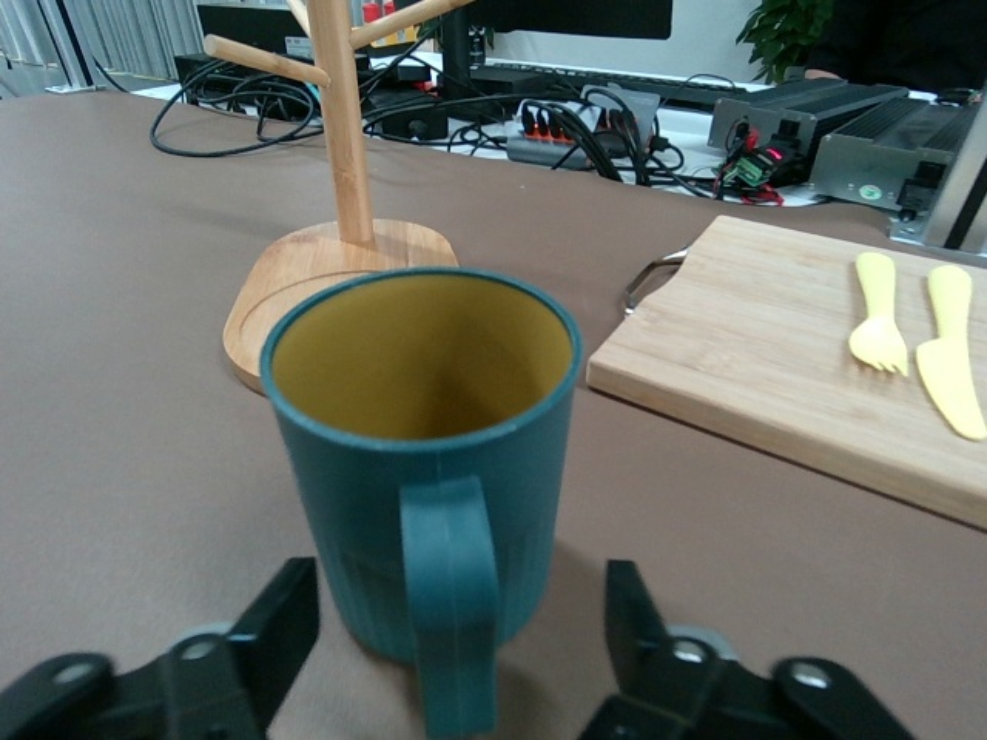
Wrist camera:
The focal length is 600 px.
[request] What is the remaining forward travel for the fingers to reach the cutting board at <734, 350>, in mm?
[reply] Around 144 mm.
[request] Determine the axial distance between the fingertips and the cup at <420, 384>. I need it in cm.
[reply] Around 4.9 cm.
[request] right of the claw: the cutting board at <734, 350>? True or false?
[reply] True.
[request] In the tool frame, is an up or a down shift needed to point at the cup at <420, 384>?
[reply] Up.
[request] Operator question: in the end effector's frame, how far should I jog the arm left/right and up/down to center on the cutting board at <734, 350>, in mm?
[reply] Right 130 mm, up 63 mm.
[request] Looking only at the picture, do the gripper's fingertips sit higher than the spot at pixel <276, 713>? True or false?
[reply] True.
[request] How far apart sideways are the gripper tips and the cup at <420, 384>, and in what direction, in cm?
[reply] Left 1.7 cm.
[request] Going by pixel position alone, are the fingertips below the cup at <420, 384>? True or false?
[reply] True.
